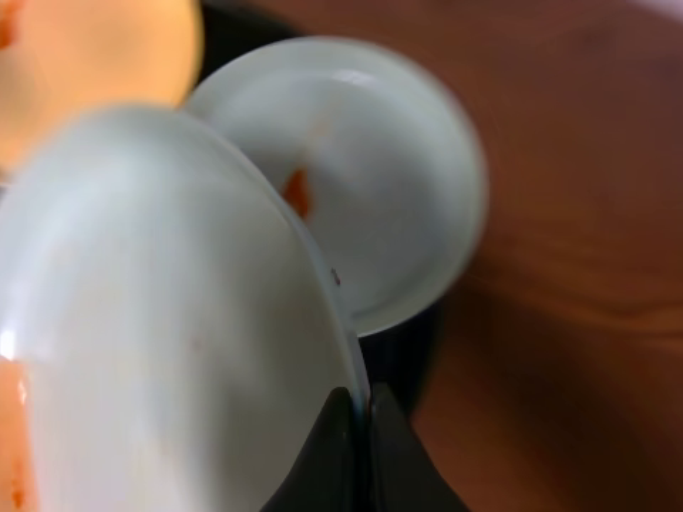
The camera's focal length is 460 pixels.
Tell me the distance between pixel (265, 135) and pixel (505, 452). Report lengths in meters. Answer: 0.246 meters.
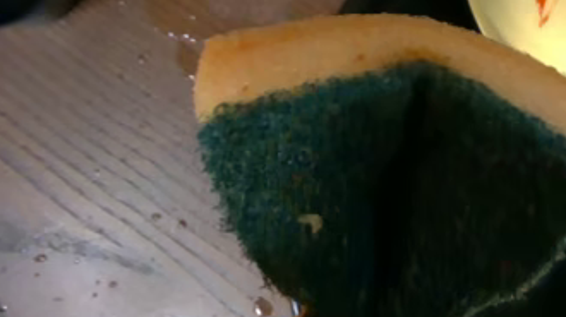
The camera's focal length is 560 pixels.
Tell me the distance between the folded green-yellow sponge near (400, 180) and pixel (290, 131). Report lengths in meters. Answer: 0.014 meters.
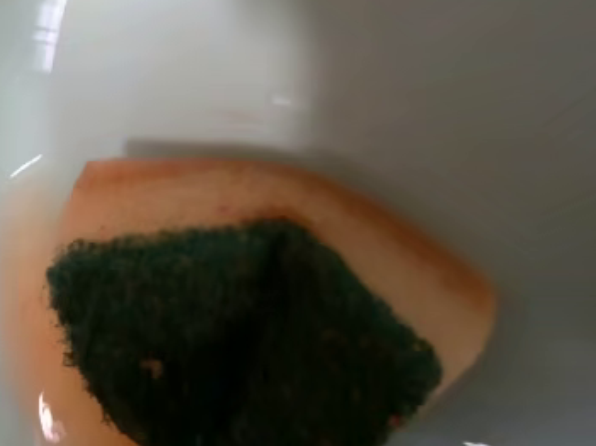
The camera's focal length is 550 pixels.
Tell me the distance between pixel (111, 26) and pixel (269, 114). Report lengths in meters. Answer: 0.045 meters.
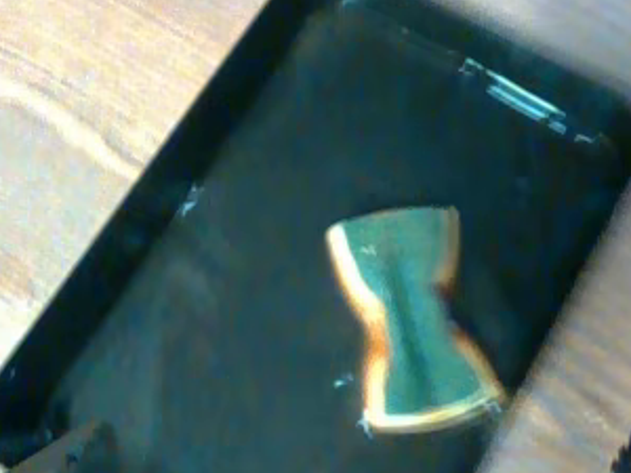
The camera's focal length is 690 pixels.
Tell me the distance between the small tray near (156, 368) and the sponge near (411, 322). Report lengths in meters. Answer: 0.123 meters.
